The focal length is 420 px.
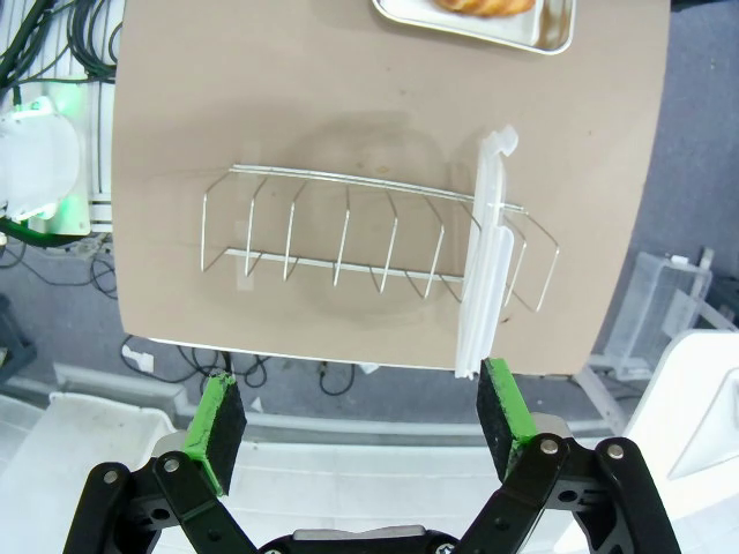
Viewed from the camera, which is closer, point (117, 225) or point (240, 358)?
point (117, 225)

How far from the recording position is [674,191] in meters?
1.348

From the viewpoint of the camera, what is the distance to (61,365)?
1.443 metres

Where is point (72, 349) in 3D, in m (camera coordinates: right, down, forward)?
(-1.226, 0.260, 1.418)

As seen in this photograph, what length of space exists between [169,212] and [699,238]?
1.958 m

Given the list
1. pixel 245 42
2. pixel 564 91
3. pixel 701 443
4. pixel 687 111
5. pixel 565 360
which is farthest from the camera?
pixel 687 111

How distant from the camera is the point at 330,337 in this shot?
467 mm

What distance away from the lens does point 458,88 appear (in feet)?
1.213

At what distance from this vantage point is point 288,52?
1.135 feet

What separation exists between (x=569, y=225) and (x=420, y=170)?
0.603ft

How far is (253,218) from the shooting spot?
0.408m

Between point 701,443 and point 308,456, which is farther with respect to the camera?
point 308,456

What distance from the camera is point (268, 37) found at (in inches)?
13.31

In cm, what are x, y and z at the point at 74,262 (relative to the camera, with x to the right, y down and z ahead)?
(-108.4, -8.6, 128.0)

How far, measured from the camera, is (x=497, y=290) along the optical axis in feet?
0.912

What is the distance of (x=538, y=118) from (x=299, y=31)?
0.823ft

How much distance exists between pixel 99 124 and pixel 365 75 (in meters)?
0.383

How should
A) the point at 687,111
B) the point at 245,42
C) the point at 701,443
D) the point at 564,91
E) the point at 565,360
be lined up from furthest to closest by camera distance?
the point at 687,111, the point at 701,443, the point at 565,360, the point at 564,91, the point at 245,42

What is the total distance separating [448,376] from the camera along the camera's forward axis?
5.281 ft

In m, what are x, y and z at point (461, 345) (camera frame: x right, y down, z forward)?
(0.074, 0.048, 0.335)

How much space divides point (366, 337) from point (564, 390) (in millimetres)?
1565

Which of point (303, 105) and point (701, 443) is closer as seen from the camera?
point (303, 105)

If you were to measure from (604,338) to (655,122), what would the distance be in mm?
1456
